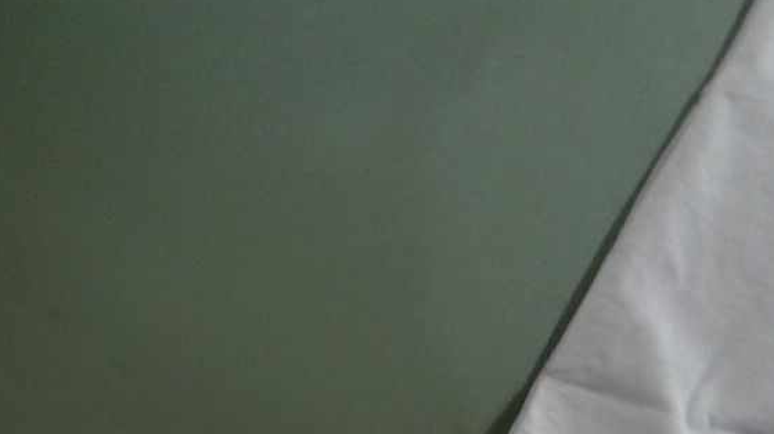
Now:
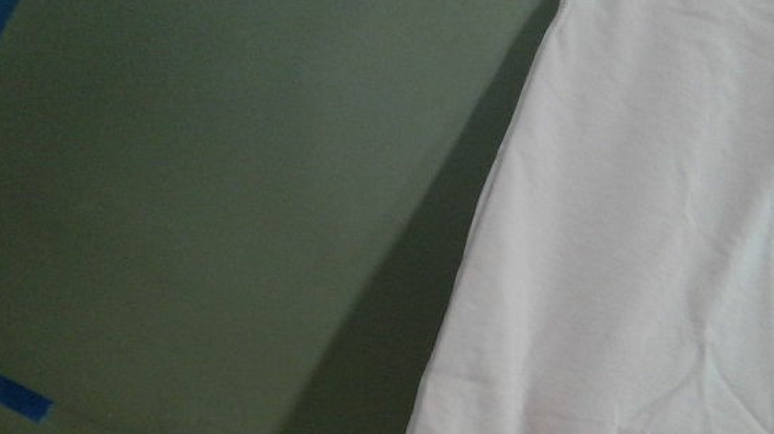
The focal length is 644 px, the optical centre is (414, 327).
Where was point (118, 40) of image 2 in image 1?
out of view
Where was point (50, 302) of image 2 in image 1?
out of view
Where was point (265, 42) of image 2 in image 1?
out of view
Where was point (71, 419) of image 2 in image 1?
out of view
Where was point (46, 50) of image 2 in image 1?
out of view
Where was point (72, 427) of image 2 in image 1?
out of view
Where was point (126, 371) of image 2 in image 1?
out of view
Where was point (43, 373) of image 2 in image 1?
out of view
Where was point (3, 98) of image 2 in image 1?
out of view
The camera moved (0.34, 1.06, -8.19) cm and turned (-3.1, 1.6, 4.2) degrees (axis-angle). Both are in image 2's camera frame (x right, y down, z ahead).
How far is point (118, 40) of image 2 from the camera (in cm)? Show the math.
Match in image 1: out of view, so can't triangulate
Depth by eye ≈ 24.7 cm
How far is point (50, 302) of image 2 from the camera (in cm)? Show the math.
Match in image 1: out of view, so can't triangulate
Depth by eye ≈ 24.2 cm
